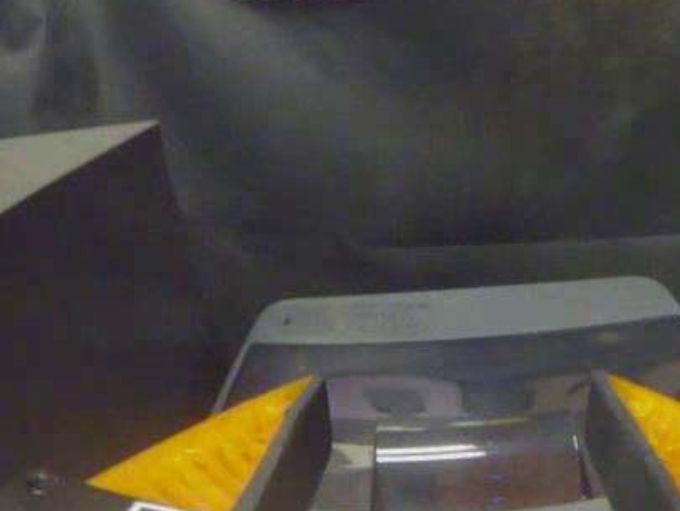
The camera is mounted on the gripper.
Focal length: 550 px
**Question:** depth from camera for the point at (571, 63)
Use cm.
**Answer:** roughly 47.3 centimeters

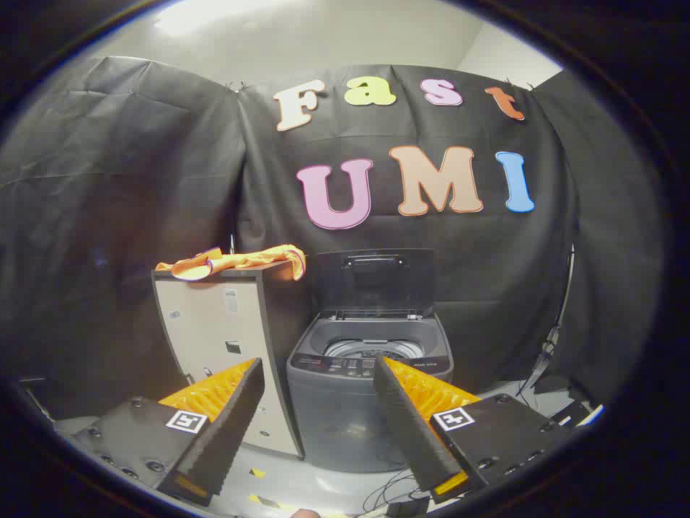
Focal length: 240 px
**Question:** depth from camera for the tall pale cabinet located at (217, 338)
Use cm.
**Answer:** roughly 46.4 centimeters

